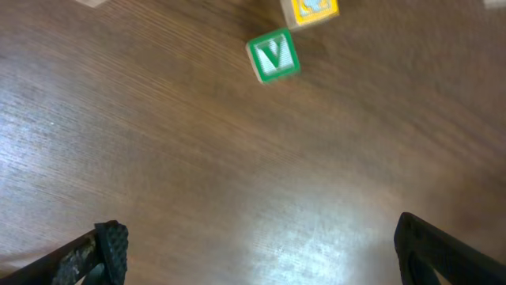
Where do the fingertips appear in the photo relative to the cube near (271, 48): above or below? Below
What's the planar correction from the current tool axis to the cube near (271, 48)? 0.013 metres right, then 0.052 metres up
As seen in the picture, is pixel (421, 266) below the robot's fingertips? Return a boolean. True
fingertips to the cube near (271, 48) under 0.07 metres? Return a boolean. False
